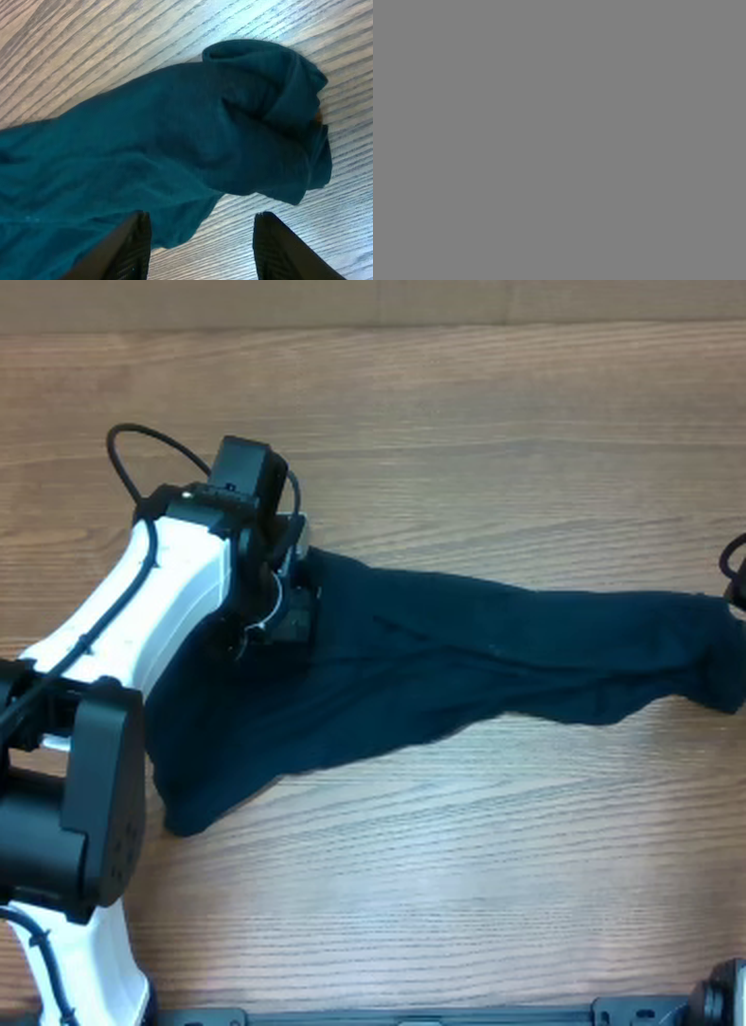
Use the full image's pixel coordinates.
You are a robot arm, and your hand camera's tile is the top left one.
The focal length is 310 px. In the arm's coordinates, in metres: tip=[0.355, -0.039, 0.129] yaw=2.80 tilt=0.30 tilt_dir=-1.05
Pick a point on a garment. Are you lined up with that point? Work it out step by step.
Garment: pixel (270, 126)
Spot straight below the gripper: (242, 127)
Offset right in the picture ≈ 0.018 m
Offset up in the picture ≈ -0.001 m
Picture right, in the arm's axes = (cos(yaw), sin(yaw)) = (cos(2.80), sin(2.80)) = (-0.942, 0.335)
Picture up, in the arm's axes = (-sin(yaw), cos(yaw)) = (-0.335, -0.942)
Move = offset right * picture right + offset up * picture up = 0.018 * (-0.942, 0.335) + (-0.001) * (-0.335, -0.942) = (-0.017, 0.007) m
Goal = tip + move = (0.355, -0.039) + (-0.017, 0.007) = (0.338, -0.032) m
Length of the move = sqrt((-0.017)^2 + 0.007^2) = 0.018 m
Lined up (within 0.02 m)? 0.018 < 0.02, so yes
